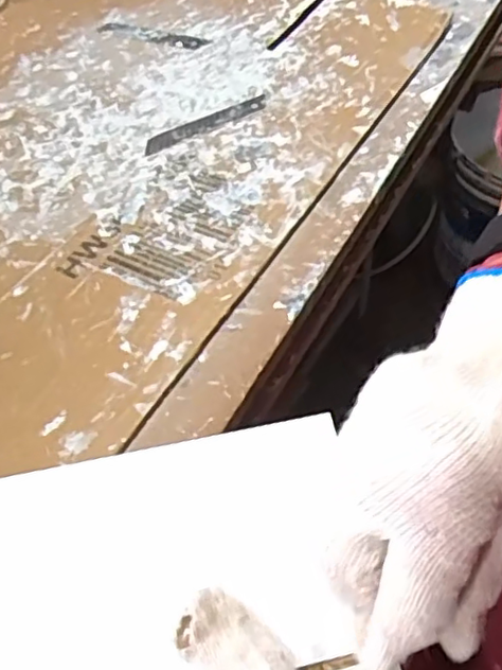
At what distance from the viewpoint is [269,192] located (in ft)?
1.395

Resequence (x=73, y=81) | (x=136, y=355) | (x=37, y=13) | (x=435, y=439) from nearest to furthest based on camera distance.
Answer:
(x=435, y=439)
(x=136, y=355)
(x=73, y=81)
(x=37, y=13)

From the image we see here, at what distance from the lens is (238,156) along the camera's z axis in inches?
17.71

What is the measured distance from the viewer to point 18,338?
14.63 inches

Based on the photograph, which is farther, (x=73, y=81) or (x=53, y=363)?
(x=73, y=81)

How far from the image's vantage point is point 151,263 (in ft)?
1.303

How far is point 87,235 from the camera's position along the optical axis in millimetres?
415

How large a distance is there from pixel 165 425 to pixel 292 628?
0.117 m

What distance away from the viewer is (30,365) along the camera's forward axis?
14.21 inches

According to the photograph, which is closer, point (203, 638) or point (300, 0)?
point (203, 638)

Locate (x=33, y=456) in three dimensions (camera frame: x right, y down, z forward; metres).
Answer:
(-0.102, 0.057, 0.325)

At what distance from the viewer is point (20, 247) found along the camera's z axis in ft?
1.351

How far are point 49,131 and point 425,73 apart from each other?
11.35 inches

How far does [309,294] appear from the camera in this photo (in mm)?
381

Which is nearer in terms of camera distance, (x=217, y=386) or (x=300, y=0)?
(x=217, y=386)

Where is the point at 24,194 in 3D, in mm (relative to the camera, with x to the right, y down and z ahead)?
(-146, -93, 442)

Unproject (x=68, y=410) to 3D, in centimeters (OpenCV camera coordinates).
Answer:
(-9.0, 3.7, 34.1)

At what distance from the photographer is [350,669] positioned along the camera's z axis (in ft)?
0.818

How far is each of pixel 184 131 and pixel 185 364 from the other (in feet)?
0.651

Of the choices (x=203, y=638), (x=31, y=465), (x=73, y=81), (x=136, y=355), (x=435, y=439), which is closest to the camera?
(x=435, y=439)

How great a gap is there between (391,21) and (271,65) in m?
0.115

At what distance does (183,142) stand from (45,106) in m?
0.117
